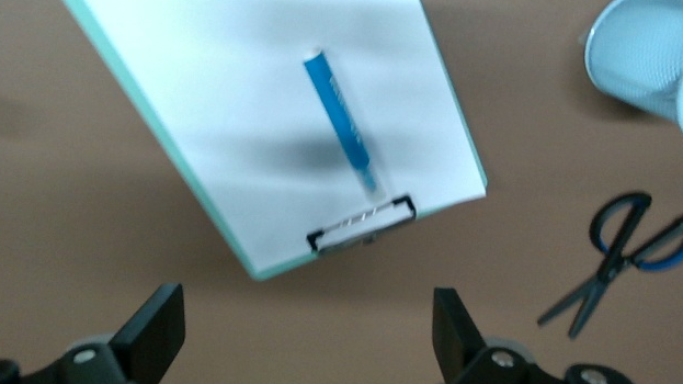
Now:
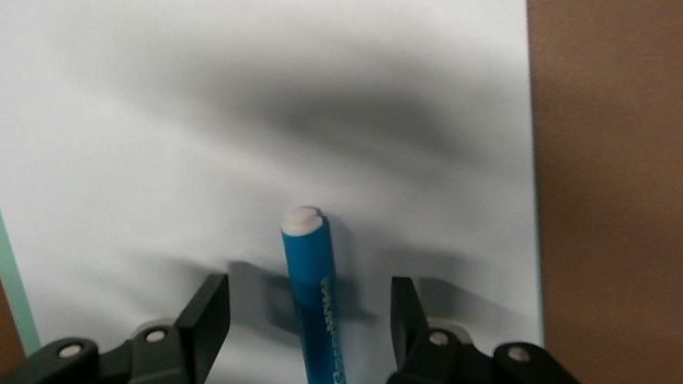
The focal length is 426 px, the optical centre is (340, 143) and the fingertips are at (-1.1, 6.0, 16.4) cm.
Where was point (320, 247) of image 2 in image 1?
[323, 64]
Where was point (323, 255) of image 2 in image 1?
[326, 68]
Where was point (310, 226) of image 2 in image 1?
[315, 53]
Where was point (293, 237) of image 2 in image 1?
[309, 61]
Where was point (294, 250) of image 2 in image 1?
[312, 68]
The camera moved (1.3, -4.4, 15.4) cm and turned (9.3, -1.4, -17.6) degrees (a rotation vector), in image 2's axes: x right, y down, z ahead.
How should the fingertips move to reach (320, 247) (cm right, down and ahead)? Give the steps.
Match in image 1: (323, 64)
Lens distortion: small
Without the rotation = (323, 64) rotated by (-9.3, 1.4, 17.6) degrees = (347, 133)
Disparity in y = 133 − 247 = -114 px
Pixels from centre = 133 − 143 = -10 px
Depth = (focal length × move down − pixels from centre × move ahead) ÷ disparity = (426 × (-4.4) − (-10) × 15.4) ÷ (-114) = (-1874.4 − (-154)) ÷ (-114) = -1720.4 ÷ (-114) = 15.1 cm
Right of the camera = (x − centre x) × depth ÷ focal length = (320 − 340) × 15.1 ÷ 426 = -0.7 cm
Down from the camera = (y − centre y) × depth ÷ focal length = (247 − 143) × 15.1 ÷ 426 = 3.7 cm
From the fingertips = (right, down, depth) − fingertips = (-0.7, 3.7, 15.1) − (-1.1, 6.0, 16.4) = (0.4, -2.3, -1.3) cm
Between the fingers? no
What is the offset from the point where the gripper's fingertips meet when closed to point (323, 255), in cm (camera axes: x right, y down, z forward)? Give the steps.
Match in image 1: (326, 68)
Lens distortion: small
Without the rotation = (326, 68) rotated by (-9.3, 1.4, 17.6) degrees = (349, 138)
Disparity in y = 138 − 255 = -117 px
Pixels from centre = 138 − 143 = -5 px
Depth = (focal length × move down − pixels from centre × move ahead) ÷ disparity = (426 × (-4.4) − (-5) × 15.4) ÷ (-117) = (-1874.4 − (-77)) ÷ (-117) = -1797.4 ÷ (-117) = 15.4 cm
Right of the camera = (x − centre x) × depth ÷ focal length = (323 − 340) × 15.4 ÷ 426 = -0.6 cm
Down from the camera = (y − centre y) × depth ÷ focal length = (255 − 143) × 15.4 ÷ 426 = 4.0 cm
From the fingertips = (right, down, depth) − fingertips = (-0.6, 4.0, 15.4) − (-1.1, 6.0, 16.4) = (0.5, -2.0, -1.0) cm
Between the fingers? no
